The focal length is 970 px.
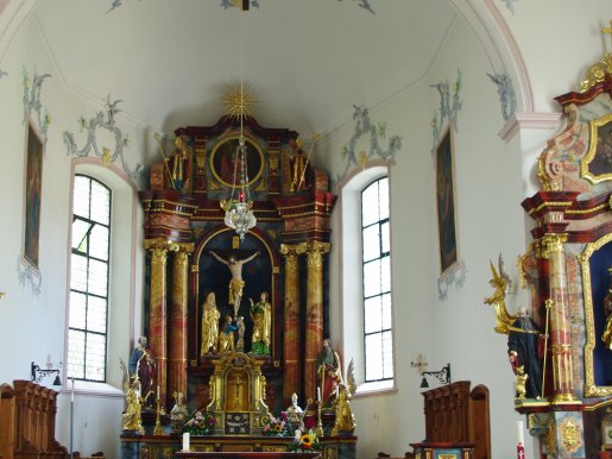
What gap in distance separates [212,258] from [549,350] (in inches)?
406

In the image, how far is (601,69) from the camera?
1399cm

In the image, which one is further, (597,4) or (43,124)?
(43,124)

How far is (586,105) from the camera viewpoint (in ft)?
45.3

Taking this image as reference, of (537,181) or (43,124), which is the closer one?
(537,181)

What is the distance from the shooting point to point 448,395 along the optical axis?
1598 centimetres

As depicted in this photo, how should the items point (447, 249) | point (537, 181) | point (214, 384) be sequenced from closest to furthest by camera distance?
point (537, 181) → point (447, 249) → point (214, 384)

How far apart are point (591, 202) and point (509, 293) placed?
1664 millimetres

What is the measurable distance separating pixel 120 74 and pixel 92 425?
722cm

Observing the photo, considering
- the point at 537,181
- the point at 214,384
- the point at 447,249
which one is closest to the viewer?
the point at 537,181

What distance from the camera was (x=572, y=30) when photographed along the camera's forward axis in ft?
46.6

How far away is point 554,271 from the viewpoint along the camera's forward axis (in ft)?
42.9

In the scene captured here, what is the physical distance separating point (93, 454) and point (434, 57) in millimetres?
9854

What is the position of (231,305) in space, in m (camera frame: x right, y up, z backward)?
(-1.65, -1.66, -21.32)

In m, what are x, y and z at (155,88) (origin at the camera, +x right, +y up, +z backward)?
(-3.30, 3.07, -21.21)

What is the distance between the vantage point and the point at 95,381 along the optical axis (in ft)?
64.6

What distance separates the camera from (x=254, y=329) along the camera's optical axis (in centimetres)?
2097

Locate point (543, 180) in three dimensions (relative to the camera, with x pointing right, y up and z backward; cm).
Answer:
(319, 66, -1339)

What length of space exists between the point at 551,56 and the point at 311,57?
771 centimetres

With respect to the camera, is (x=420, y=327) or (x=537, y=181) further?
(x=420, y=327)

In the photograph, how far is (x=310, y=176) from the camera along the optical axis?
70.9 ft

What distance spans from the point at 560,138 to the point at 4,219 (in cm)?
830

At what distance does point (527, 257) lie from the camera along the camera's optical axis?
13382mm
